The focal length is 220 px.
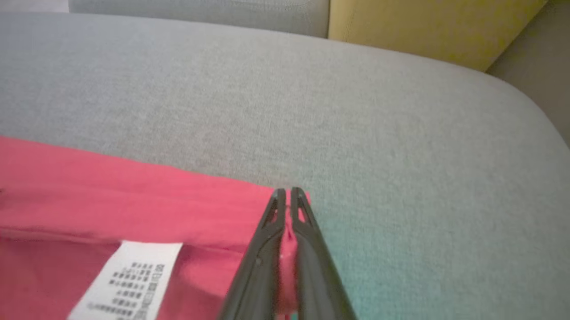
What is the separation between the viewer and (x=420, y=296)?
5.34 inches

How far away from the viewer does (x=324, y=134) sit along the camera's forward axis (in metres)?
0.190

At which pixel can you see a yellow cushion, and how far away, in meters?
(423, 26), 0.343 meters

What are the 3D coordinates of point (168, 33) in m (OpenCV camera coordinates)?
(-0.145, -0.180, 0.267)

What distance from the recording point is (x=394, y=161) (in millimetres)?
182

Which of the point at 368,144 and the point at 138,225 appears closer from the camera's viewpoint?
the point at 138,225

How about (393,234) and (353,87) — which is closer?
(393,234)

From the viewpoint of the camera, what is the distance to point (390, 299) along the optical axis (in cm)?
13.4

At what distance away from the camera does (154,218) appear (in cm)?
13.2

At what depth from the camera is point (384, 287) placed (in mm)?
137

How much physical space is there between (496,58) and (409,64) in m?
0.263

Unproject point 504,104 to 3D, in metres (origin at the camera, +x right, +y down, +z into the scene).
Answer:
(0.264, -0.089, 0.253)

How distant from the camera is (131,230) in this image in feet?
0.414

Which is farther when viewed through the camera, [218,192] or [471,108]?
[471,108]

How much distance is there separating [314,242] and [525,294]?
179 millimetres

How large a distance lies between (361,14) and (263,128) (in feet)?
1.041

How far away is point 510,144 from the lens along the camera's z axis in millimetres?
211

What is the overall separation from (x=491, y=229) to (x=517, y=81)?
368mm
